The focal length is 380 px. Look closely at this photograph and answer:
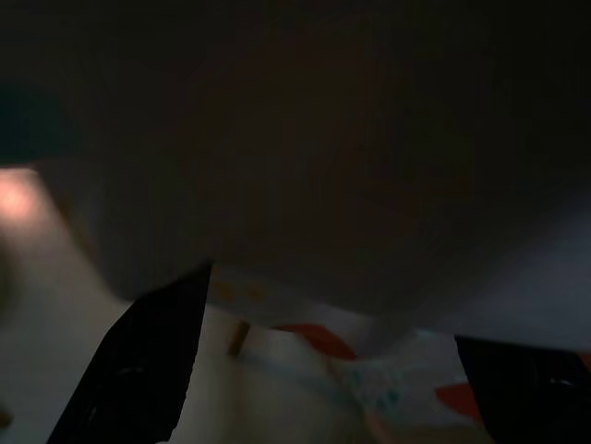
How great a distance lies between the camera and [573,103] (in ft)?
0.213

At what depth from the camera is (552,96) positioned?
0.214 ft

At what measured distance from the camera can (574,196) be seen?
6.5 cm

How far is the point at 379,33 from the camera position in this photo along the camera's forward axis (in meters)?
0.071

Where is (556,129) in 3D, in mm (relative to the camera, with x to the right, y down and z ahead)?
(45, -16, 66)

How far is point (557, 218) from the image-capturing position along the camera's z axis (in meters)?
0.065

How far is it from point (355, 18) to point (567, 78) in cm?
3.9

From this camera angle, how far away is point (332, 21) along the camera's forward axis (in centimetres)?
7.2

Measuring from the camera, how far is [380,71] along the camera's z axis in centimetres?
7.1

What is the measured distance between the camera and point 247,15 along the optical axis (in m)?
0.075

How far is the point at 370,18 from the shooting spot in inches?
2.78

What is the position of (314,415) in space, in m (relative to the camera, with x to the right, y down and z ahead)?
(0.032, 0.414, 0.795)

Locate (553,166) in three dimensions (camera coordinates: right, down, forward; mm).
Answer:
(45, -9, 66)
